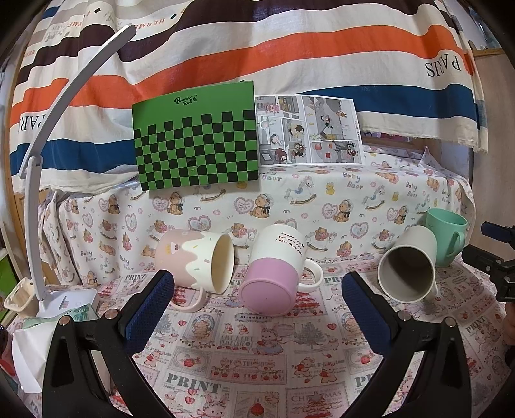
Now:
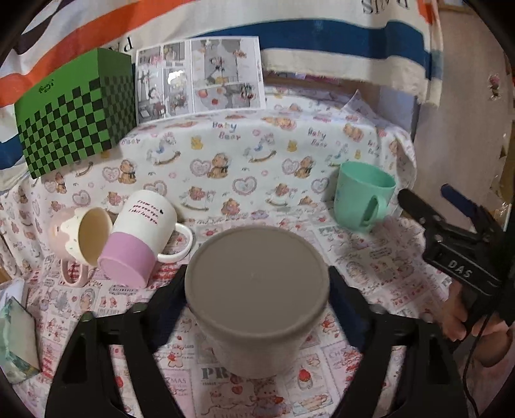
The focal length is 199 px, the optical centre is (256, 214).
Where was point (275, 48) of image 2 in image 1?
[367, 111]
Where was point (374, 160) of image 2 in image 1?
[446, 206]
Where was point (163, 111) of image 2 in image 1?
[284, 157]
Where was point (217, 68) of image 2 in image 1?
[327, 125]
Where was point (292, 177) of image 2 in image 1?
[392, 224]
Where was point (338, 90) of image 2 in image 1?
[411, 147]
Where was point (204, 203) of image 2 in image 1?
[325, 244]
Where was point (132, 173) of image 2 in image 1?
[267, 208]
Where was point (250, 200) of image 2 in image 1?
[360, 243]
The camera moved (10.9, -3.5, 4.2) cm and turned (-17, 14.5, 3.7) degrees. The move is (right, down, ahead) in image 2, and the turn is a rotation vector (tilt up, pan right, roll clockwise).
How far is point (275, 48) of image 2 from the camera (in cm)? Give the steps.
Same point in image 1: (367, 111)
Lens distortion: too large to triangulate
Estimated depth ≈ 26.2 cm
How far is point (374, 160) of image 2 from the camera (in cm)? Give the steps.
Same point in image 1: (446, 206)
Lens distortion: too large to triangulate
Estimated depth ≈ 31.4 cm
